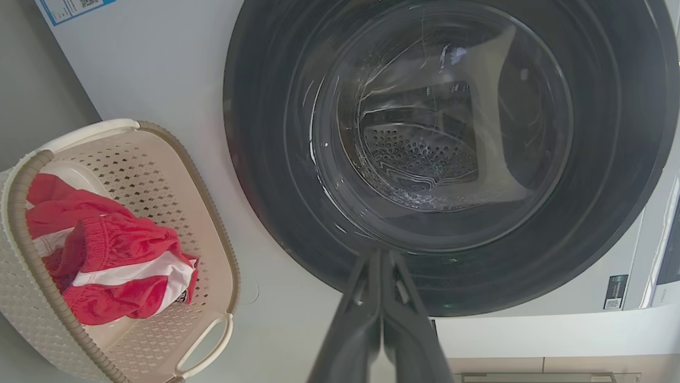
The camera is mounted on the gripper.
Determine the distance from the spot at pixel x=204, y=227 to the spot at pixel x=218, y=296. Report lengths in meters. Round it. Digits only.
0.08

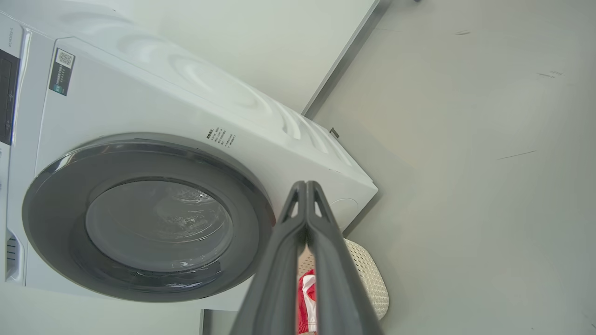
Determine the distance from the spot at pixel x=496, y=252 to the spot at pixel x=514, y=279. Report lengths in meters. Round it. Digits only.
0.05

